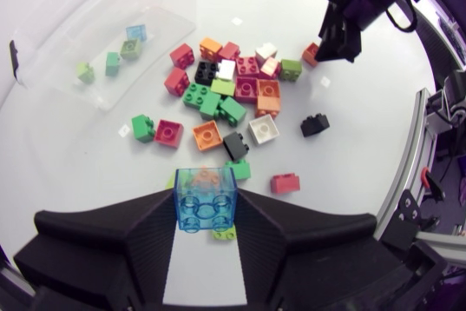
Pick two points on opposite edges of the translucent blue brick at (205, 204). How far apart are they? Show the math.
Real size ~ 3.4 cm
Edges: (204, 168), (207, 229)
Size in the image = sqrt((207 - 204)**2 + (229 - 168)**2) = 61 px
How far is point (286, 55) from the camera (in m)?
0.296
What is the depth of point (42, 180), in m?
0.291
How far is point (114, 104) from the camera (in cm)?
30.4
